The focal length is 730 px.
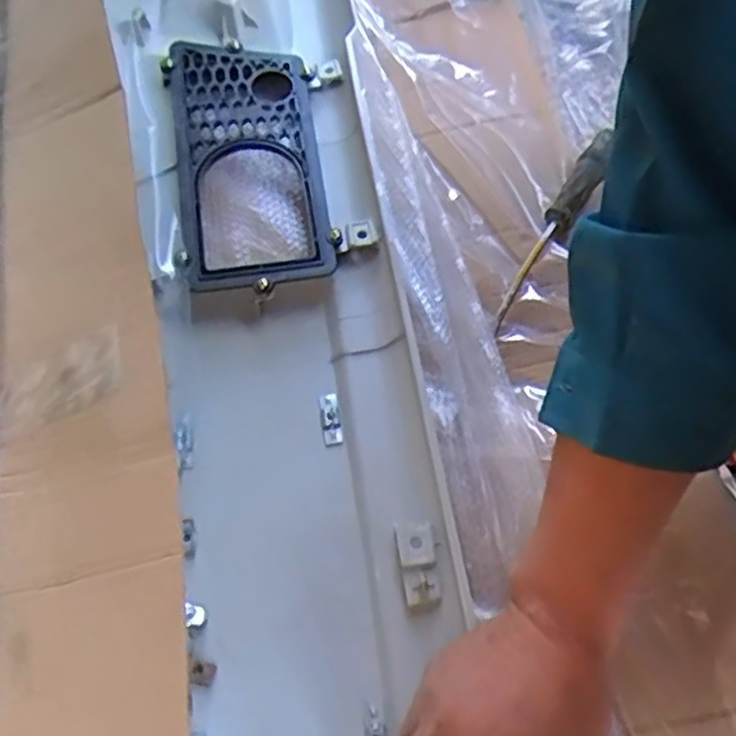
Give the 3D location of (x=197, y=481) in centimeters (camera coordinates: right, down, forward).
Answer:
(-12.6, 8.4, 53.7)

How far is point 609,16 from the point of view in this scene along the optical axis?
77.8 centimetres

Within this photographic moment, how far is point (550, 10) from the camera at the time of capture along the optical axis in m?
0.80

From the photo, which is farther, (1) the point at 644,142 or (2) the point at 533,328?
(2) the point at 533,328

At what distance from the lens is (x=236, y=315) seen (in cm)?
59.2

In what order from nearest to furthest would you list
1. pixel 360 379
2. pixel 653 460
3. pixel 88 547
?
pixel 653 460
pixel 88 547
pixel 360 379

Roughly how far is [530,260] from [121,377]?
33.9cm

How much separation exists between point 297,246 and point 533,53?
350mm

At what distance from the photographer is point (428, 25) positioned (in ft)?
2.40

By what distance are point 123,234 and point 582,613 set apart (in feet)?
1.26

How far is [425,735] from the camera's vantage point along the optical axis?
394 millimetres

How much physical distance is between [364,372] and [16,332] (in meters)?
0.25

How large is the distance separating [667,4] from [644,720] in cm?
37.6

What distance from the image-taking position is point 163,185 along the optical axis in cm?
63.7

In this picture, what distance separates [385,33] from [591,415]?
543 millimetres

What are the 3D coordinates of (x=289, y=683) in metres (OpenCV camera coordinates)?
(-0.052, 0.211, 0.485)

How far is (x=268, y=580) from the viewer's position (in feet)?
1.65

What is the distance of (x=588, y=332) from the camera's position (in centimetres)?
36.9

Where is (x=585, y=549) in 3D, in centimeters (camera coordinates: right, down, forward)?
(11.6, 9.7, 38.7)

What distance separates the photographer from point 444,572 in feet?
1.59

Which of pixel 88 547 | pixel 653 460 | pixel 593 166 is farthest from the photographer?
pixel 593 166

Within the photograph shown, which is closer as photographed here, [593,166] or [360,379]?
[360,379]

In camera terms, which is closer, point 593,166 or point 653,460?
point 653,460
